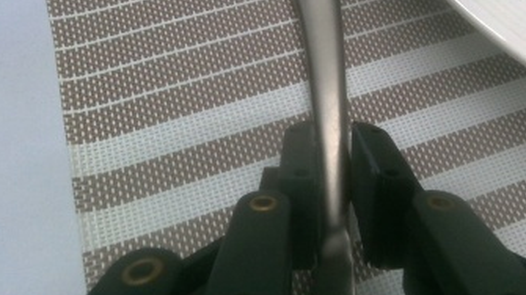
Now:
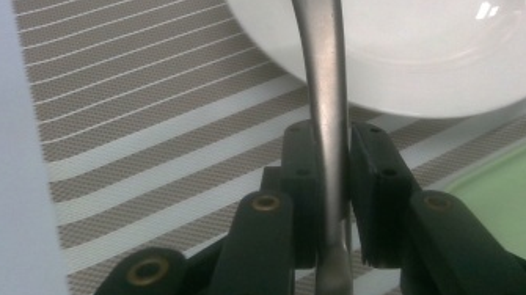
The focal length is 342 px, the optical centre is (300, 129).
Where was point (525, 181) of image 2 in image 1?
out of view
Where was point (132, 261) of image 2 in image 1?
on the gripper
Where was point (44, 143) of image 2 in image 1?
[67, 116]
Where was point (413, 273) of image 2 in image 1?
on the gripper
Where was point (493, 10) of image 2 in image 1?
out of view
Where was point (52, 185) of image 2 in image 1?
[78, 182]
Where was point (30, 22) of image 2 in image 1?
out of view
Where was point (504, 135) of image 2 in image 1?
out of view
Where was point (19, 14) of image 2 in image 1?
out of view
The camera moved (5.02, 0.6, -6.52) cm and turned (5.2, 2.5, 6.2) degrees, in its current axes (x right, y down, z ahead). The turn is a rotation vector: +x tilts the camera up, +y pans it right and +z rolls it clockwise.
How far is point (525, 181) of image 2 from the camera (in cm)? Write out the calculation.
Same point in image 1: out of view, so can't triangulate
Depth ≈ 17.7 cm
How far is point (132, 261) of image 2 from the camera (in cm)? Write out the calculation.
Same point in image 1: it moves with the camera, so can't triangulate
Depth ≈ 5.9 cm
